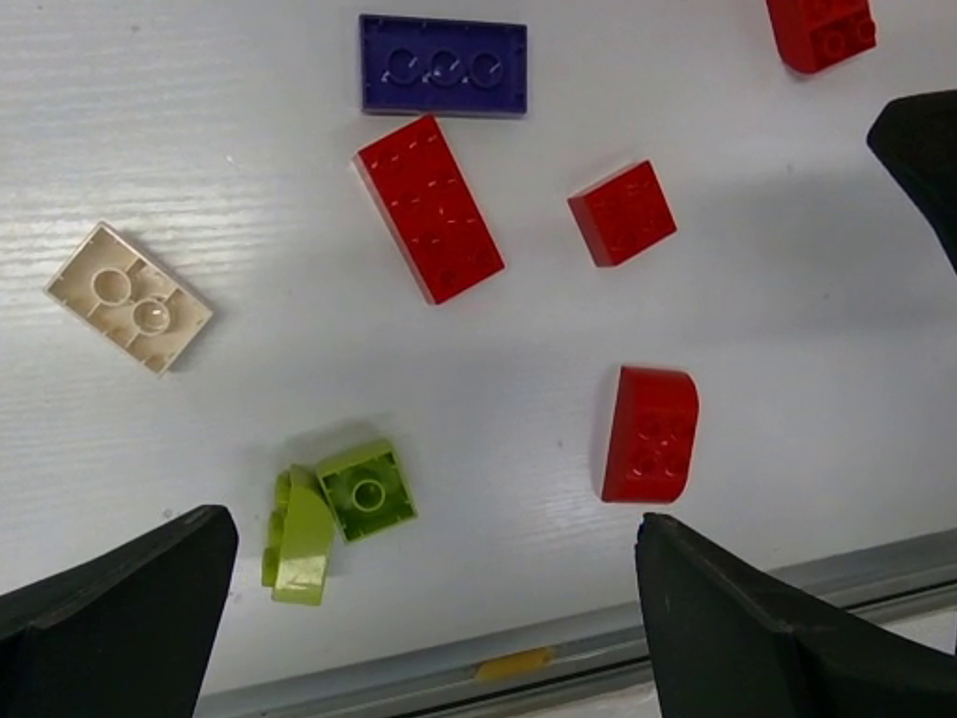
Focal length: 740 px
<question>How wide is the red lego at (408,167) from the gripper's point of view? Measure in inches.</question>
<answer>1.3 inches</answer>
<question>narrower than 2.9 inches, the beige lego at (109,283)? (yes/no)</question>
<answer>Yes</answer>
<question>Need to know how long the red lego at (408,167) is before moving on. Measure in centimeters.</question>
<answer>6.2 centimeters</answer>
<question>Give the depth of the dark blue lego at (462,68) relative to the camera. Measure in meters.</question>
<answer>0.277 meters</answer>
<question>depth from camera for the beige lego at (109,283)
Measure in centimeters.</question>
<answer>25.4 centimeters</answer>
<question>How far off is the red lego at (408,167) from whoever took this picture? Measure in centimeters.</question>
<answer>27.0 centimeters</answer>
